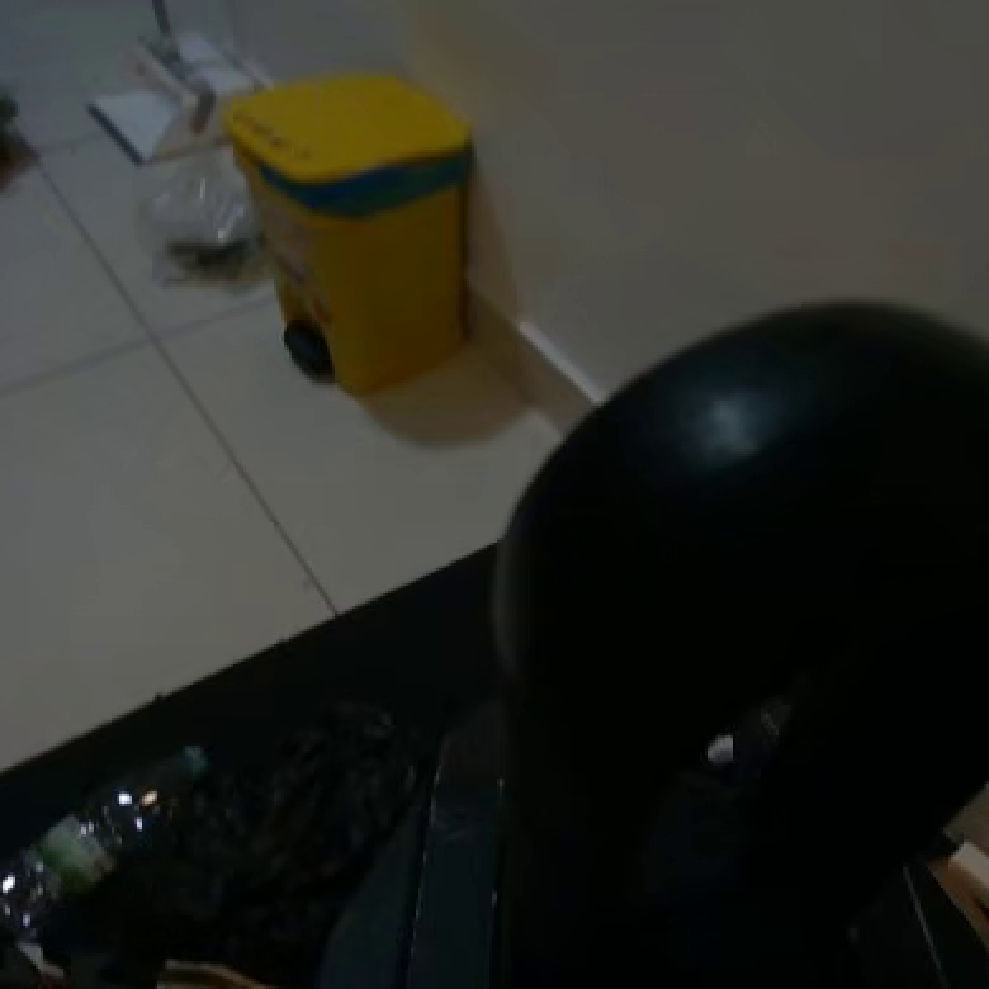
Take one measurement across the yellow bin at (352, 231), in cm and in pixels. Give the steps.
True span ≈ 24.7 cm
Edge pixels: (267, 255), (467, 200)
Span in pixels = sqrt((467 - 267)^2 + (255 - 200)^2) = 207 px
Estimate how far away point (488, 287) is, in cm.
119.8
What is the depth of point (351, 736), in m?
0.781
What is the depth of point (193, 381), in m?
1.243
